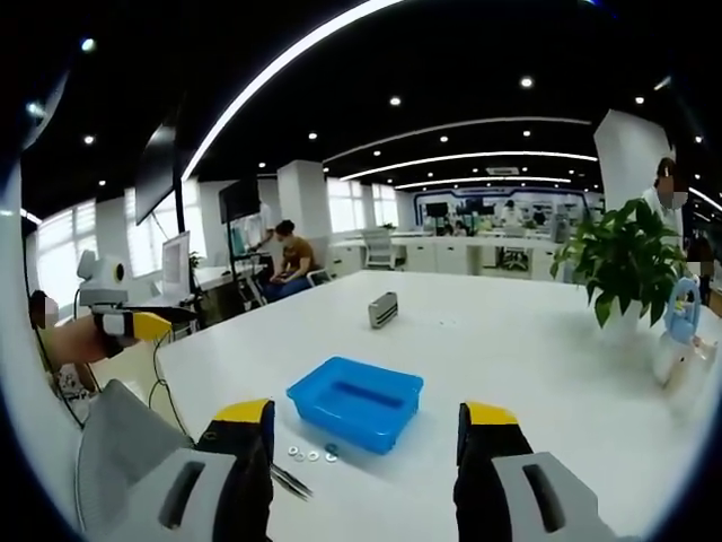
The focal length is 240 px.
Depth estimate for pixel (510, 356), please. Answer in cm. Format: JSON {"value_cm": 40.8}
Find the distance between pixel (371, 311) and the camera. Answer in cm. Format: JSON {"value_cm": 60.9}
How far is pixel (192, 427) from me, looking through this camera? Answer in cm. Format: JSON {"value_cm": 26.8}
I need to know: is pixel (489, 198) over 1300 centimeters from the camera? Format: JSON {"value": false}
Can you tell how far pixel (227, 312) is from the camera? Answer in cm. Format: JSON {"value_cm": 246.5}
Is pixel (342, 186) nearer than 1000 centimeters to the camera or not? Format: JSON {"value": true}
